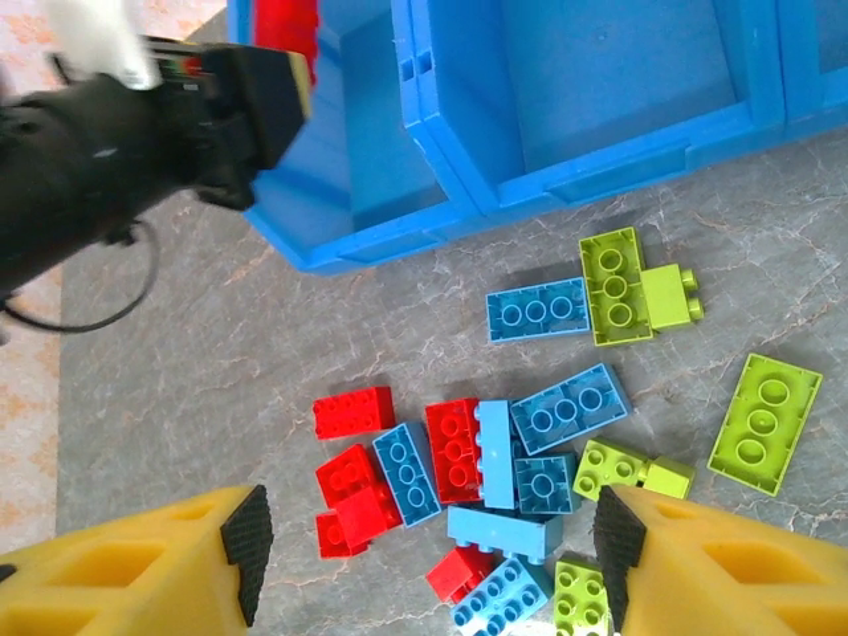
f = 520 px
**Tell me if the tool tip is pointed at the light blue brick seen at (x=549, y=308) with no more than 4 cm of miss. (Y/N)**
N

**After going 50 cm forward, am I still short of the light blue brick seen at (x=549, y=308)? (Y/N)**
N

**Compute the distance along the gripper's forward axis from the finger tips to the green brick seen at (x=775, y=391). In centimeters, please. No need to be exact.**
15 cm

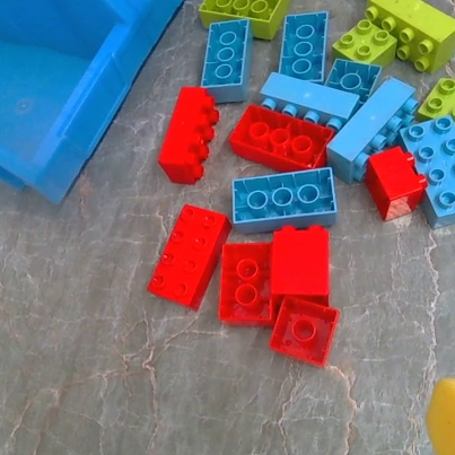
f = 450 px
**After going 8 cm forward, am I still short of the red lego seen at (x=187, y=263)? (Y/N)**
Y

**Compute the distance along the gripper's forward axis from the finger tips to the blue bin seen at (x=5, y=63). In centimeters, please. No need to be exact.**
40 cm

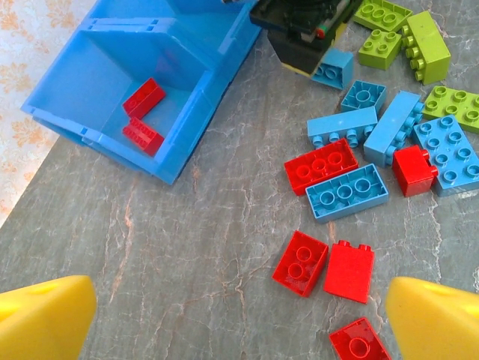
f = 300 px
**After going 21 cm forward, am I still short of the red lego seen at (x=298, y=270)? (Y/N)**
N

**Compute the distance along the gripper's forward axis from the finger tips to the light blue brick seen at (x=358, y=190). In centimeters, please. No need to be exact.**
16 cm

